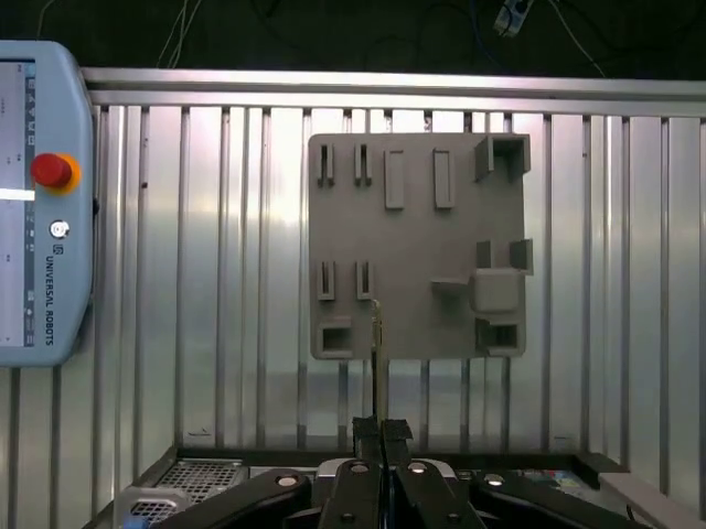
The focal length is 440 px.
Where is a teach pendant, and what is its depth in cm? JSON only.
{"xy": [33, 211], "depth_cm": 39.1}
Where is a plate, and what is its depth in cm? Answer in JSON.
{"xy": [419, 244], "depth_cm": 42.0}
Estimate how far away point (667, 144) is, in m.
0.435
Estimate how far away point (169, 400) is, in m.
0.421
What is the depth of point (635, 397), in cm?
42.6
